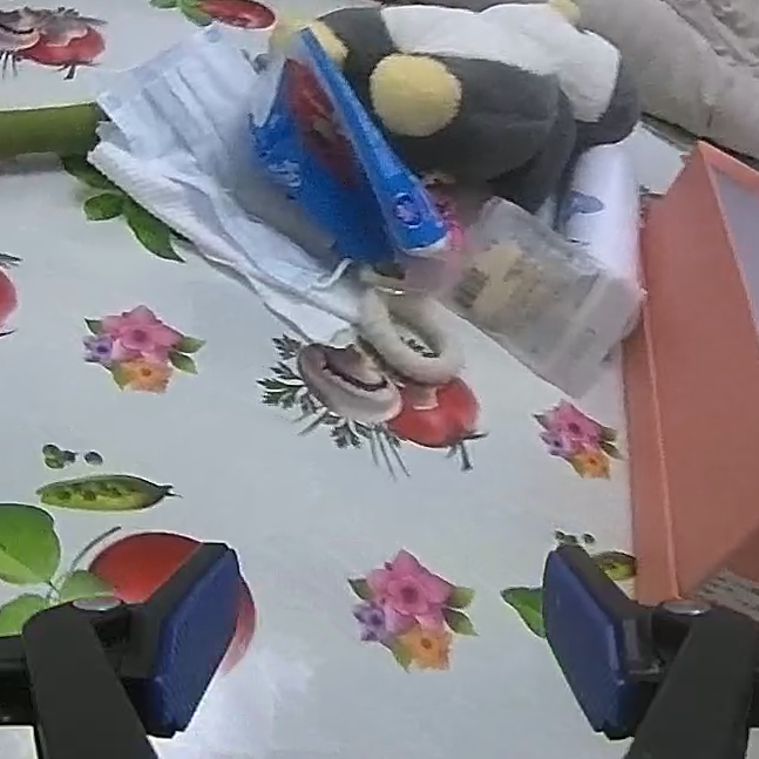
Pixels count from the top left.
1. Express the location of the blue packet relative to the camera as a 3D vector in centimeters, with the axes being x right, y down, z forward.
-4.2, -12.4, 48.8
